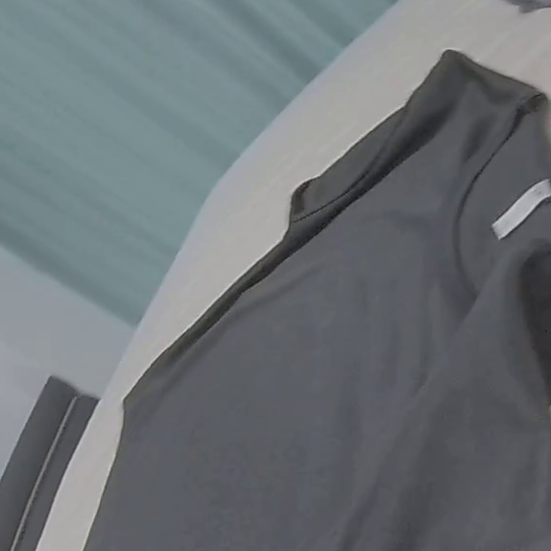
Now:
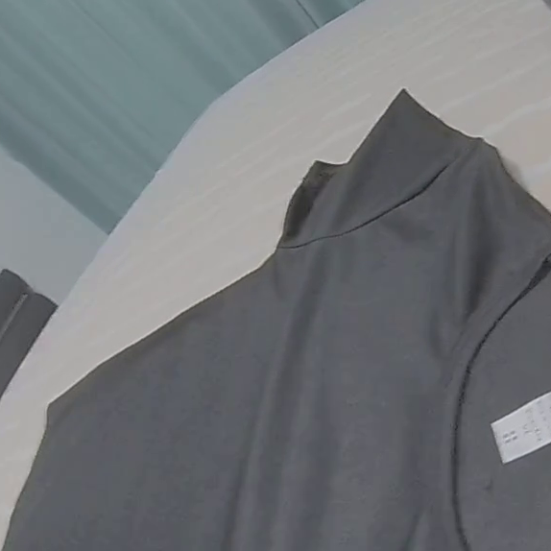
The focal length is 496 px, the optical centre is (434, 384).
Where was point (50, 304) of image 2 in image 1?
[95, 400]
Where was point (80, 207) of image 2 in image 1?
[110, 310]
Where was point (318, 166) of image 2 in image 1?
[311, 186]
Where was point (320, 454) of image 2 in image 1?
[345, 433]
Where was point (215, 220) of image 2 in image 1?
[230, 271]
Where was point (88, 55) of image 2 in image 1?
[92, 161]
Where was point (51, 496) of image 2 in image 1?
out of view
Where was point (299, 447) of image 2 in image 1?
[325, 433]
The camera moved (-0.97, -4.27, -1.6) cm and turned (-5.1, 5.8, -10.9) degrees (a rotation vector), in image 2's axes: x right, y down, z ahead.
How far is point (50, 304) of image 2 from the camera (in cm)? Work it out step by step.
Match in image 1: (95, 400)
Lens distortion: too large to triangulate
Estimated depth ≈ 200.1 cm
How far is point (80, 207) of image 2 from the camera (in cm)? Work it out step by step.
Match in image 1: (110, 310)
Lens distortion: too large to triangulate
Estimated depth ≈ 218.8 cm
